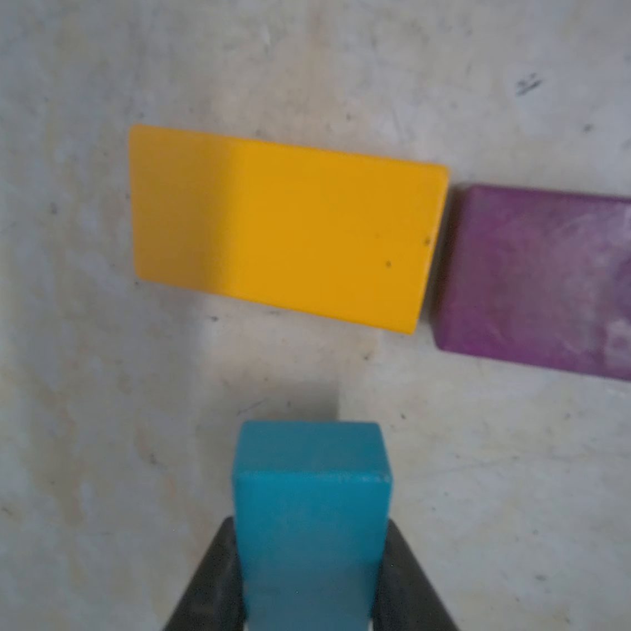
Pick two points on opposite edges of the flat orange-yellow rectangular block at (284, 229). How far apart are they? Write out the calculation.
Physical size ≈ 5.9 cm
Edges: (131, 207), (433, 251)
Size in the image = sqrt((433 - 131)^2 + (251 - 207)^2) = 305 px
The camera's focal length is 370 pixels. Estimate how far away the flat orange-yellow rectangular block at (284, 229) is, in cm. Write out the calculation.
Depth = focal length * physical size / size in the image = 370 * 5.9 / 305 = 7.2 cm
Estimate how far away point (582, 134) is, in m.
0.07
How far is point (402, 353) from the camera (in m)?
0.09
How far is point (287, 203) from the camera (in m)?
0.07
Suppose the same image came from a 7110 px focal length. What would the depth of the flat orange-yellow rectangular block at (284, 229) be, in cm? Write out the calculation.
Depth = focal length * physical size / size in the image = 7110 * 5.9 / 305 = 137.5 cm
